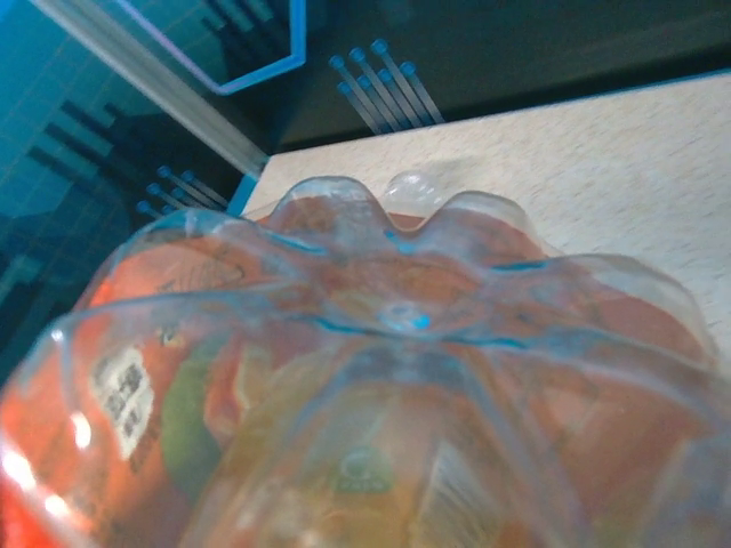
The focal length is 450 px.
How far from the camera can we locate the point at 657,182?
0.389 metres

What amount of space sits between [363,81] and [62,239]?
0.507 meters

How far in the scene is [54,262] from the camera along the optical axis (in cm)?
66.6

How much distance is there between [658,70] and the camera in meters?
0.438

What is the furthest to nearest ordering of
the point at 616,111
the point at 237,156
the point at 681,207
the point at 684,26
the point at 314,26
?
the point at 237,156 > the point at 314,26 > the point at 616,111 > the point at 684,26 > the point at 681,207

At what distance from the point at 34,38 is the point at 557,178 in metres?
0.732

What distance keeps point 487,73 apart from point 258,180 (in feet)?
1.523

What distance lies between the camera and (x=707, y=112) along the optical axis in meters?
0.391

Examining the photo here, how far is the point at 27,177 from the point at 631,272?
0.767 metres

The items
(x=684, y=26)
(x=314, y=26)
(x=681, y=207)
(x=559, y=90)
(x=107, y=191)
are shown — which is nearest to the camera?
(x=681, y=207)

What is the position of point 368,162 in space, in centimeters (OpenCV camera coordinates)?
(0.2, -17.0, 65.4)

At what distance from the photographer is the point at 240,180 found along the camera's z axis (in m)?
0.889

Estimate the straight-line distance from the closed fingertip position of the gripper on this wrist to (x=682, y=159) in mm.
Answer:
424

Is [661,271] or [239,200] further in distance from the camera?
[239,200]

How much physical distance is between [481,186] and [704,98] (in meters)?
0.213

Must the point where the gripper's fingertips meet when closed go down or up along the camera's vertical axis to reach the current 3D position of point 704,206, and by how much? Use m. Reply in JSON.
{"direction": "up", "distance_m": 0.093}

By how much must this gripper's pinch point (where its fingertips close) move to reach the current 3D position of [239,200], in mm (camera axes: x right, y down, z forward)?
(-249, -186, 771)

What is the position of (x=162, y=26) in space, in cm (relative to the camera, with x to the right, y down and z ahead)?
(-29.9, -36.9, 64.8)

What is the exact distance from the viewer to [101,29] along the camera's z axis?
0.672 meters

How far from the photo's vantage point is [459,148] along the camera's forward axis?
554 mm

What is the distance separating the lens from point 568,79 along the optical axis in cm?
48.3

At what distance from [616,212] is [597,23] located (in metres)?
0.183

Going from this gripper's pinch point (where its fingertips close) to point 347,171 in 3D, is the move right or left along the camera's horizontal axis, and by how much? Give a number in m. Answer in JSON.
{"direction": "left", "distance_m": 0.031}

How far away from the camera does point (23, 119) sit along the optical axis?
2.062ft

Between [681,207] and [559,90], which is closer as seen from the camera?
[681,207]

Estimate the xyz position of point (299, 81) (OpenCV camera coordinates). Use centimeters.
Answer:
(-9.8, -28.7, 64.8)

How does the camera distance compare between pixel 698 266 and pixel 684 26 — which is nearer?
pixel 698 266
